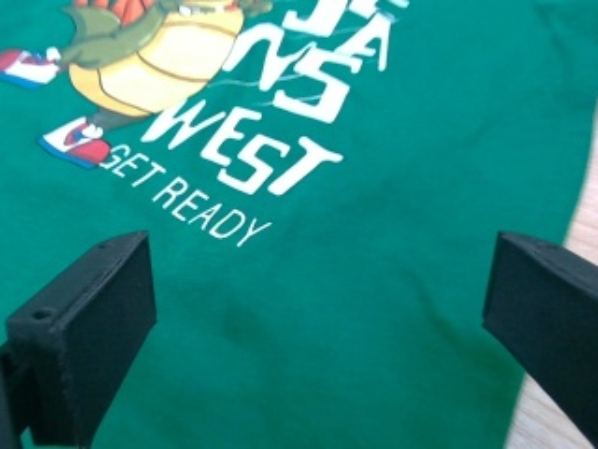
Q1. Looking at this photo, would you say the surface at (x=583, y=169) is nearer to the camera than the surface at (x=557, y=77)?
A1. yes

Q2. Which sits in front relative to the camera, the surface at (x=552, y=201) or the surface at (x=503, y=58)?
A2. surface at (x=552, y=201)

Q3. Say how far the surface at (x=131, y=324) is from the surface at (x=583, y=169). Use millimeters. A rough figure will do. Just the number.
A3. 160

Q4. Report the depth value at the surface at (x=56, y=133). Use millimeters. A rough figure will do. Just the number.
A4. 155

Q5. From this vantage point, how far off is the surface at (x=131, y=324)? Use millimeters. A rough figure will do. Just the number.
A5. 78

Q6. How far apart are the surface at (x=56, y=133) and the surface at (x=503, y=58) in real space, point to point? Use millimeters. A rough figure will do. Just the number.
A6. 194

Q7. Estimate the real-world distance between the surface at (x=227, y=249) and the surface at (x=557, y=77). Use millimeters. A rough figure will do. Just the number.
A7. 159

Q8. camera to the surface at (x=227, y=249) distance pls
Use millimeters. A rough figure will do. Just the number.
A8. 128

